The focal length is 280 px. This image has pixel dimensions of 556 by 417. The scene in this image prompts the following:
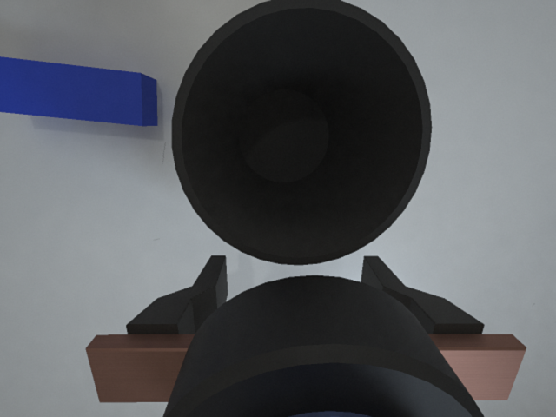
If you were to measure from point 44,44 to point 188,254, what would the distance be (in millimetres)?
133

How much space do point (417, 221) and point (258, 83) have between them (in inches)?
5.17

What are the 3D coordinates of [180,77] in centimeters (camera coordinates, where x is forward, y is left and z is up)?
(15.0, 5.2, 7.0)

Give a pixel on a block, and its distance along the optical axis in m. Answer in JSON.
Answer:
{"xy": [77, 92], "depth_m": 0.130}

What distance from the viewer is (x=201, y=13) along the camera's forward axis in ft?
0.466

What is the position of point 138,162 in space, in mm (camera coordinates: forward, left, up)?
(161, 80, 27)

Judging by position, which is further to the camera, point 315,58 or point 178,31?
point 178,31

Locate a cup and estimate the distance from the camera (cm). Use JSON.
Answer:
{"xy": [301, 130], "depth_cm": 15.8}

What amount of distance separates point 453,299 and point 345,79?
178 mm

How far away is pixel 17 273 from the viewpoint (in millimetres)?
175

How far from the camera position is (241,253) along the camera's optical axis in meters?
0.181

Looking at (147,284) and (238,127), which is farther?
(147,284)

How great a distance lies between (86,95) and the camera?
0.130m

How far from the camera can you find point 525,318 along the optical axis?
0.212 meters

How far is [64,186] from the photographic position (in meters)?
0.162

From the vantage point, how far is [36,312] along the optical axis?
0.602 ft

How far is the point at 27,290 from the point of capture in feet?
0.586

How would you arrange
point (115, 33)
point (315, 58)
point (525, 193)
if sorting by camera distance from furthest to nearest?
point (525, 193) → point (115, 33) → point (315, 58)

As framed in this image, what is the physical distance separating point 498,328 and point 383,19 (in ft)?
0.760
